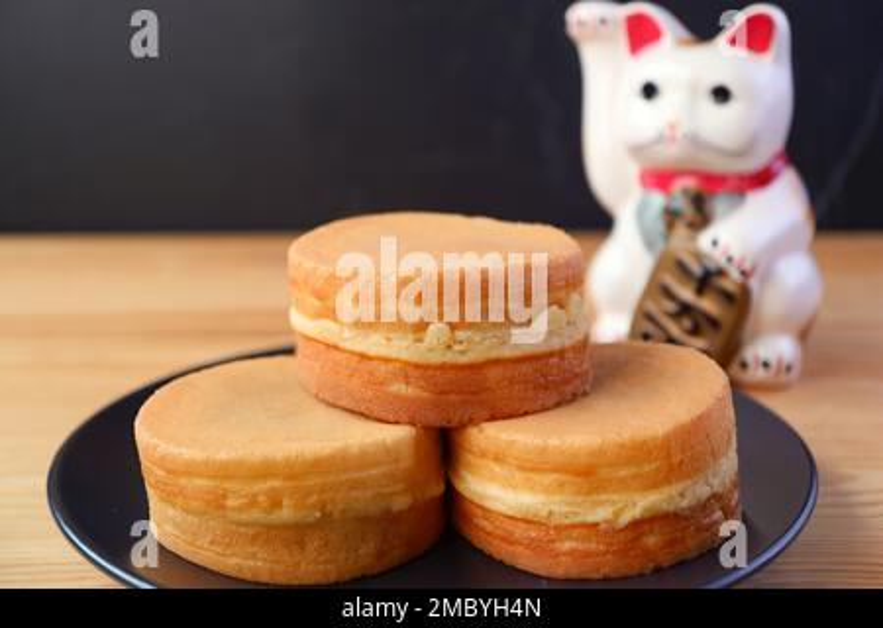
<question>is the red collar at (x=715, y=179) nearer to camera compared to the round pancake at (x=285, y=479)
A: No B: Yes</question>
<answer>A</answer>
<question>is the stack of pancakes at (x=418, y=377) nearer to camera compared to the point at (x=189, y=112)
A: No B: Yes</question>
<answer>B</answer>
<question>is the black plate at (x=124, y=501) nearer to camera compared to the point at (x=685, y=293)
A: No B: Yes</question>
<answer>B</answer>
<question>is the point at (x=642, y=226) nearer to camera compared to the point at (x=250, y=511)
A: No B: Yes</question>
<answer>A</answer>
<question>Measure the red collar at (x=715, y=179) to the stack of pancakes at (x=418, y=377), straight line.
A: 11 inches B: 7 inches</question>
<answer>B</answer>
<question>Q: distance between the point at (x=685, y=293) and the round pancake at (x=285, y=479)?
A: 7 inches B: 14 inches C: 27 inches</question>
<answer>A</answer>
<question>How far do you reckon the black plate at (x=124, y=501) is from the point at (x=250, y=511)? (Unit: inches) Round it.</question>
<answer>2 inches</answer>
